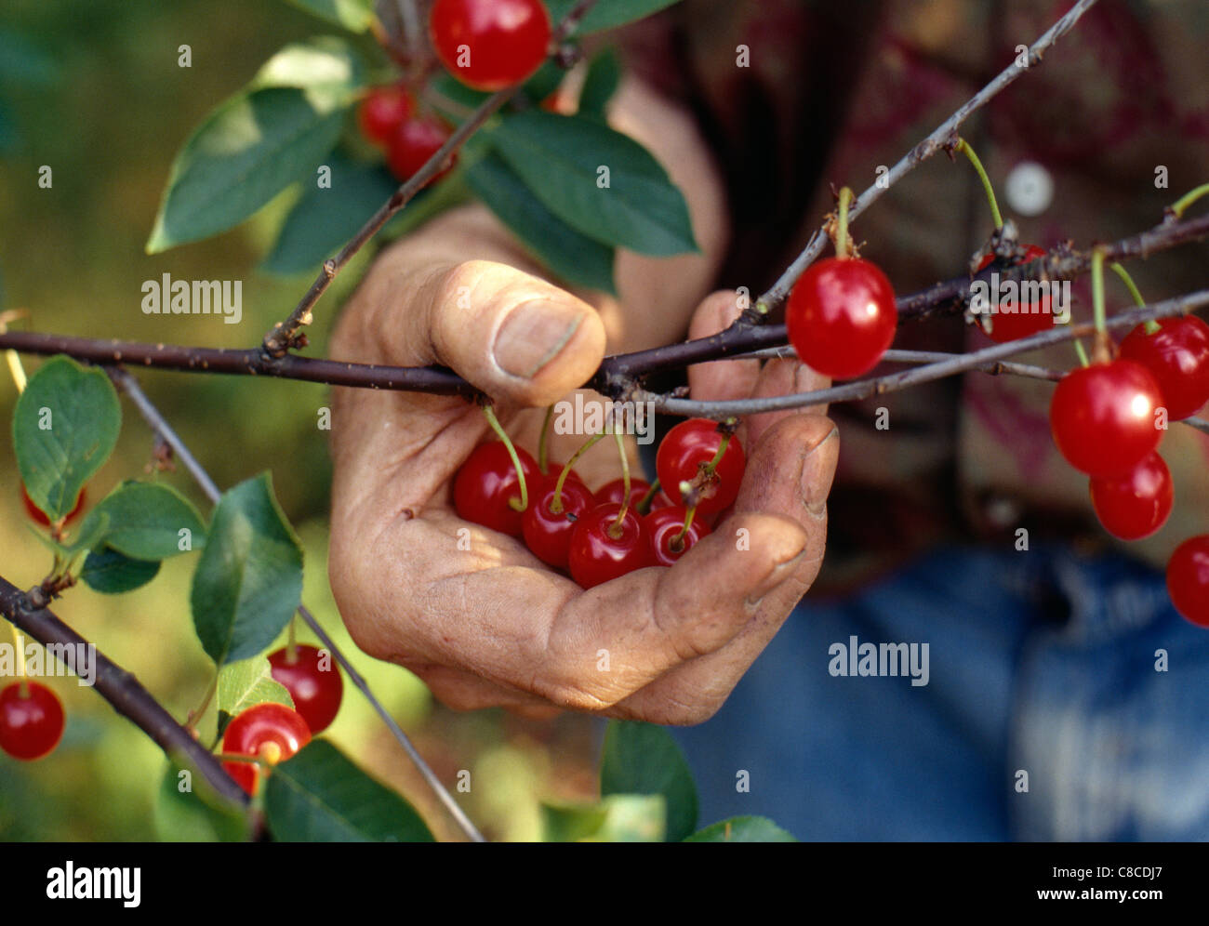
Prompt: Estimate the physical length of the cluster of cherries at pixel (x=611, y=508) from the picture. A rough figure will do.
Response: 55 millimeters

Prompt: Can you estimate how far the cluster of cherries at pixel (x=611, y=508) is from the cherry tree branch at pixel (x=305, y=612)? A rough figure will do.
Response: 61 millimeters

